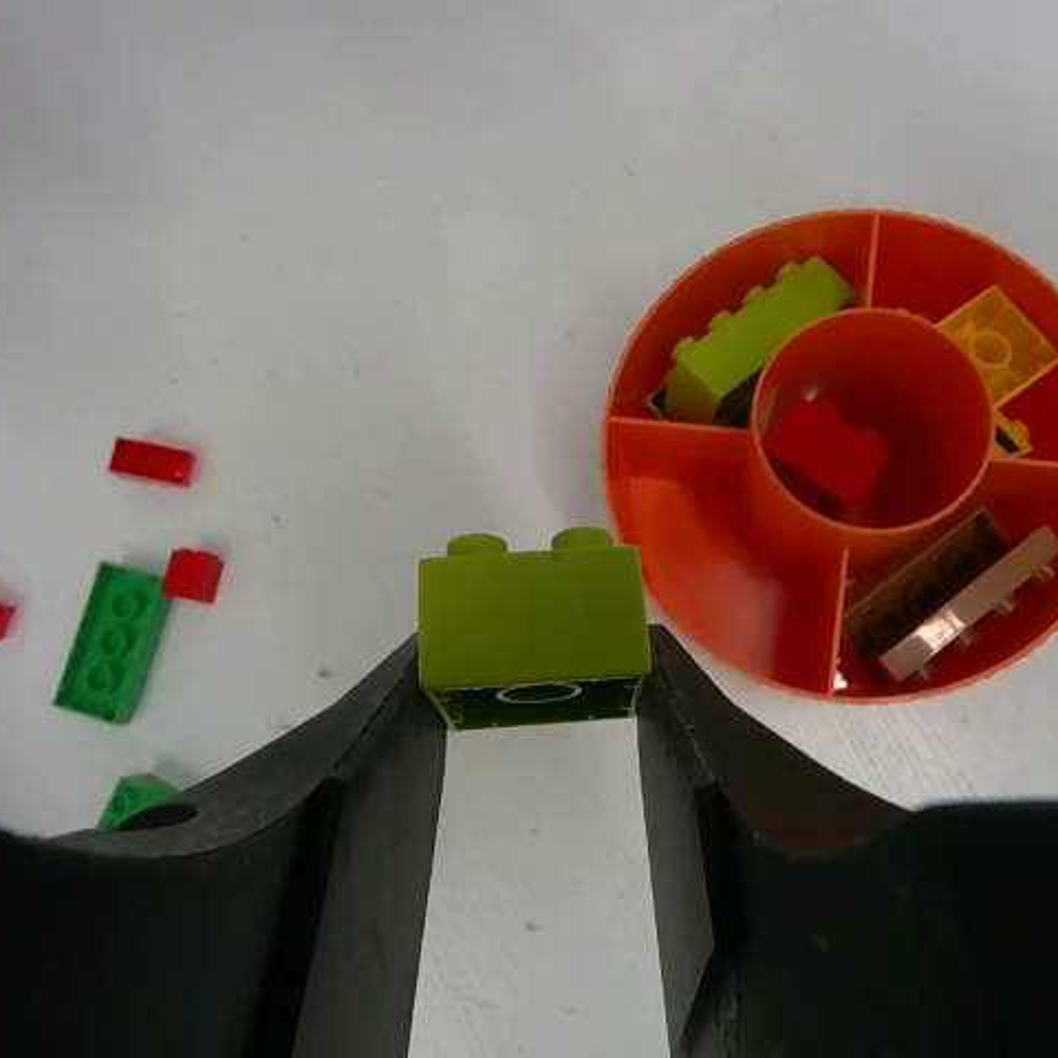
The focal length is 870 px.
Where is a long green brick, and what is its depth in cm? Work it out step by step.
Pixel: (126, 607)
Edge pixels: (92, 714), (139, 572)
Size in the image = sqrt((139 - 92)^2 + (714 - 572)^2) = 150 px
Physical size ≈ 6.2 cm
Distance = focal length * physical size / size in the image = 870 * 6.2 / 150 = 36.0 cm
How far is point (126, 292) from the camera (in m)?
0.407
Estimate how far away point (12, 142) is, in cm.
43.2
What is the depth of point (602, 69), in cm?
39.3
